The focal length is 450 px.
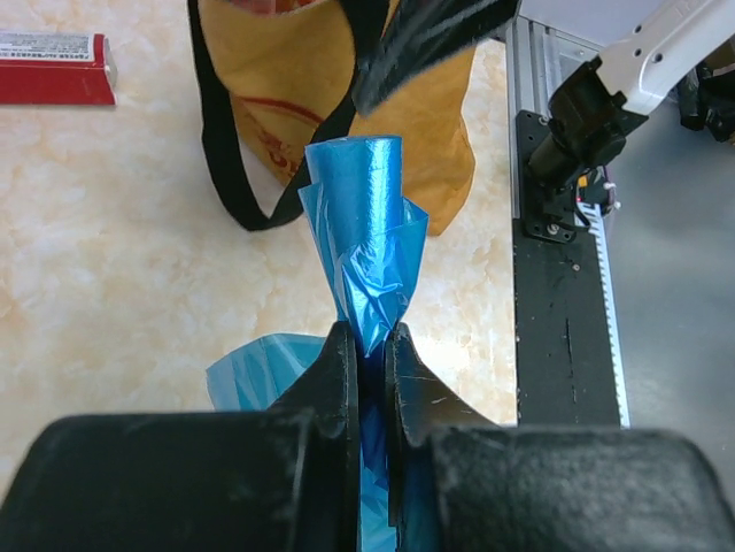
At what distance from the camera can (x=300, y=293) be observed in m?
0.42

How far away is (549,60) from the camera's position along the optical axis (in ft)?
2.25

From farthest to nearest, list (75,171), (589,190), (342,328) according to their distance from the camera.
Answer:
(589,190), (75,171), (342,328)

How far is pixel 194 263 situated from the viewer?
40.8cm

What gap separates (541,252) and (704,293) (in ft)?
0.77

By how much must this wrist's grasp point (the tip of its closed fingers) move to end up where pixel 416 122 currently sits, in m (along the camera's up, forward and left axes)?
(0.142, 0.209, -0.033)

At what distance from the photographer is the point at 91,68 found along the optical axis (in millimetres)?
408

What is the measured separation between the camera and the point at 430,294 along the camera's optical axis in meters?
0.46

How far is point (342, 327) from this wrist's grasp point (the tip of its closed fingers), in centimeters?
2.4

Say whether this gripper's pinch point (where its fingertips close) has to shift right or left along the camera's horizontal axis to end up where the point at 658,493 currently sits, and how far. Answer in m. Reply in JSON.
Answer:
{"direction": "right", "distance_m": 0.018}

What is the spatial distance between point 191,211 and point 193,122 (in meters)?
0.11

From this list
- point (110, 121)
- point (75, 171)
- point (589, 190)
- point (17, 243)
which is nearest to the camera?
point (17, 243)

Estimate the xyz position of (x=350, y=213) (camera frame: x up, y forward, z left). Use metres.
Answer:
(0.017, 0.118, 0.006)

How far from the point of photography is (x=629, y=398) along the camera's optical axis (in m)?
0.47

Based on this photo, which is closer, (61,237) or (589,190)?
(61,237)

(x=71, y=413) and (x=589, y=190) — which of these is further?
(x=589, y=190)

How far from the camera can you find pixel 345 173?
0.12 metres

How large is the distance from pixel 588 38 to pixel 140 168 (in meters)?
0.71

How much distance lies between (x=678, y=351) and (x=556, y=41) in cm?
50.5

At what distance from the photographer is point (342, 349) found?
0.375 ft

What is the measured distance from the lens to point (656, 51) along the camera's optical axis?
390mm

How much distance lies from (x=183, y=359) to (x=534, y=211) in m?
0.42

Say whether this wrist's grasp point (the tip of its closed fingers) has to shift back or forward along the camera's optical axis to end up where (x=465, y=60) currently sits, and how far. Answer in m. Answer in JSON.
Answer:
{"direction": "forward", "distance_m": 0.182}

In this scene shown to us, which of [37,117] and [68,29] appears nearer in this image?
[37,117]

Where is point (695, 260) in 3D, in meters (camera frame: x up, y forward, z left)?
(0.021, 0.588, -0.426)

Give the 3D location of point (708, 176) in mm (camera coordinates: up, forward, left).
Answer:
(151, 671, -506)

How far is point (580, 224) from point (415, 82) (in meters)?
0.33
